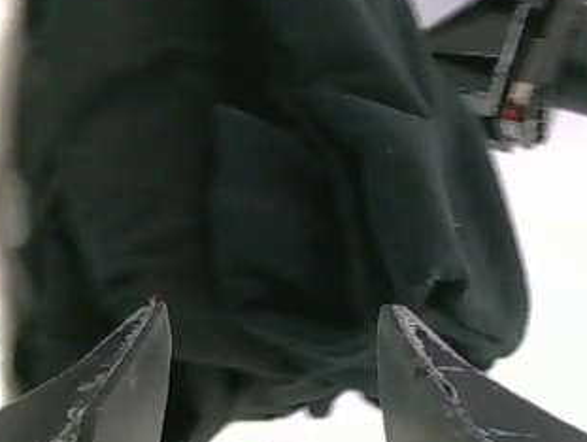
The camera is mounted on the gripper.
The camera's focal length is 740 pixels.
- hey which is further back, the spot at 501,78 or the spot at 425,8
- The spot at 425,8.
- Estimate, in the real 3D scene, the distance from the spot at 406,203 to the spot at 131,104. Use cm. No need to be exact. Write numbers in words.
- Eight centimetres.
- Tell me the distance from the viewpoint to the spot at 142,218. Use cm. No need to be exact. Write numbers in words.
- Nineteen centimetres.
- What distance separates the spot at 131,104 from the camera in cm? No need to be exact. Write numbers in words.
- Twenty centimetres.
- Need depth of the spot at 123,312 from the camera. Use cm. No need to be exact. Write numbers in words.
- Eighteen centimetres.
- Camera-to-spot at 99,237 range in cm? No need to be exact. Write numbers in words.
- Eighteen centimetres.
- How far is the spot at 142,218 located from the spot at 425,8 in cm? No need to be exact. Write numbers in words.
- Thirty-three centimetres.
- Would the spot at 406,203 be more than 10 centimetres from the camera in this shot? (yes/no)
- Yes.
